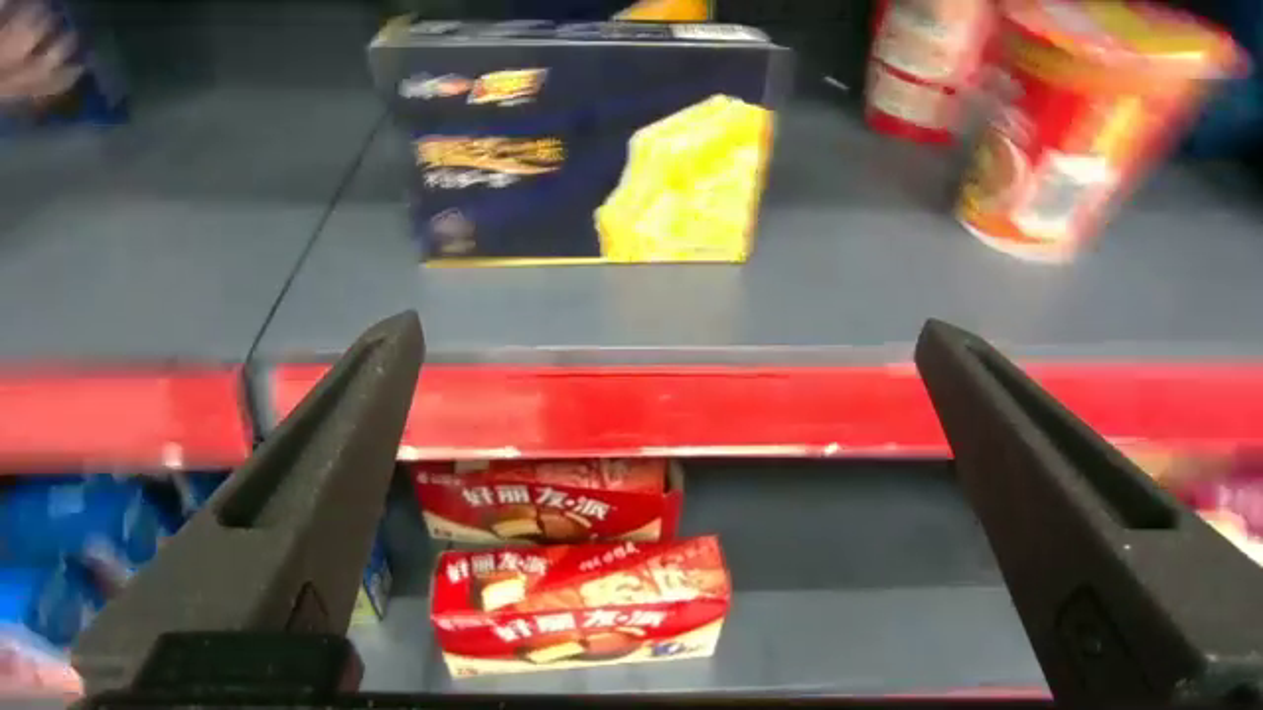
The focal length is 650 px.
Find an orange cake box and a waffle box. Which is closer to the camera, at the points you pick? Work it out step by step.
Orange cake box: pixel (555, 608), depth: about 51.9 cm
Waffle box: pixel (589, 127), depth: about 29.9 cm
Compare the depths: 29.9 < 51.9
Closer to the camera: waffle box
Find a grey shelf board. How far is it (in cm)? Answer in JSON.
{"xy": [871, 614], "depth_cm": 63.0}
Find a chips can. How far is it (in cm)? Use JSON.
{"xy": [1108, 62], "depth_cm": 28.1}
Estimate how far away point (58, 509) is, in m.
0.515
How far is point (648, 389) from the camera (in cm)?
28.9
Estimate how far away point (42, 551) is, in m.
0.495
